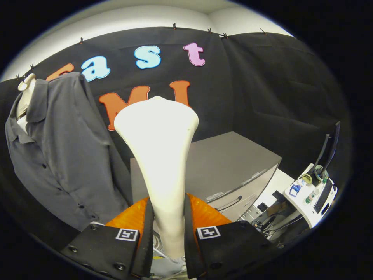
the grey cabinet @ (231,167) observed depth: 0.442 meters
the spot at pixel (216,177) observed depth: 0.401 meters
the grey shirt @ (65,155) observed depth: 0.225 meters
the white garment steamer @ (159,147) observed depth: 0.119 meters
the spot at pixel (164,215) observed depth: 0.109 meters
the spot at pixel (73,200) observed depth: 0.252 meters
